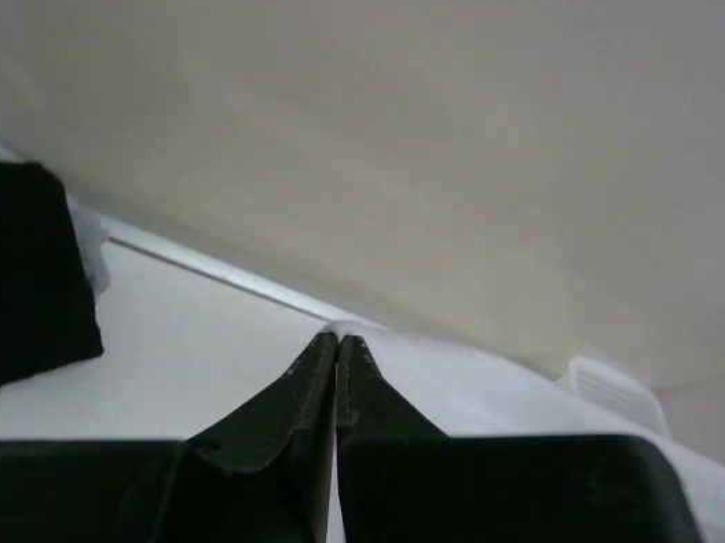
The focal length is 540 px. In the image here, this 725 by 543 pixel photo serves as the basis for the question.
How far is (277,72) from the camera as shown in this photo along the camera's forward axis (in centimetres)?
35.7

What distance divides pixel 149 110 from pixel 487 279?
36.4 centimetres

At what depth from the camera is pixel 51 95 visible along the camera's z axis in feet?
1.268

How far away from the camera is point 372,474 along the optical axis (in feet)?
0.103

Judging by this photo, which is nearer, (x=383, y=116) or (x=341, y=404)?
(x=341, y=404)

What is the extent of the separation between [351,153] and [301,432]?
1.175ft

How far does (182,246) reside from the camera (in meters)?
0.549

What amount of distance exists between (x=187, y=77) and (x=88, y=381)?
26.6 centimetres

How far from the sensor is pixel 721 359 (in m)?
0.720

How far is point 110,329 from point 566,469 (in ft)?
1.664

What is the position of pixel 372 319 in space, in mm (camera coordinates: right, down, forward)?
(12, 61, 675)

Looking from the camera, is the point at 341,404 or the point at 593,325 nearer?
the point at 341,404

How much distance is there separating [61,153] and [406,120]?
0.285 meters

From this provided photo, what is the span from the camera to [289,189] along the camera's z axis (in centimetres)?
46.3

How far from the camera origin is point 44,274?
1.317 feet

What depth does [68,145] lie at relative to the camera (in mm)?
430

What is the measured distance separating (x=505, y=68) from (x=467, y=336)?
422mm

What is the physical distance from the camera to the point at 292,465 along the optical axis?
2.52 inches

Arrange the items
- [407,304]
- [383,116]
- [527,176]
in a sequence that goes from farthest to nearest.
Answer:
[407,304], [527,176], [383,116]

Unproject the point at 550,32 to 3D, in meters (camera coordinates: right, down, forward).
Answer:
(0.111, -0.141, 0.320)

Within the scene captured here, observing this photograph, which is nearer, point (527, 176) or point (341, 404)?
point (341, 404)

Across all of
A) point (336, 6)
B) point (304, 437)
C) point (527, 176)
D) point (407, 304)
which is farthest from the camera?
point (407, 304)

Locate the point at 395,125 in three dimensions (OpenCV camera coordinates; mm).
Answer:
(24, -105, 391)
